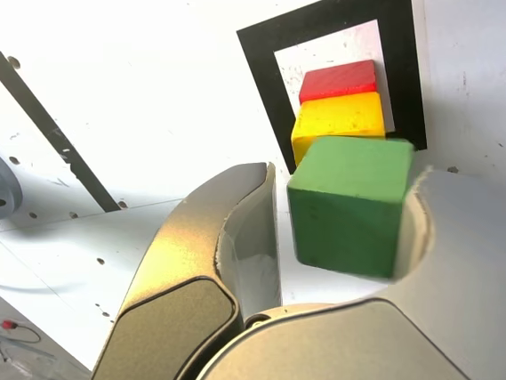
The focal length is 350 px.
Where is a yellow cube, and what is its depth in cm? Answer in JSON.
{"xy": [337, 119], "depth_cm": 16.1}
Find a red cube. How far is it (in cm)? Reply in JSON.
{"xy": [339, 78], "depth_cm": 19.2}
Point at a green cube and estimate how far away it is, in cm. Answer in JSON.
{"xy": [350, 205], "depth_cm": 10.6}
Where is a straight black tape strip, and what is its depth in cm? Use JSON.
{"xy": [51, 133], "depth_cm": 28.3}
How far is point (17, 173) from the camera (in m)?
0.321
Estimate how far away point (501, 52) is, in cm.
18.8
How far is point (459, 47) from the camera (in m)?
0.191
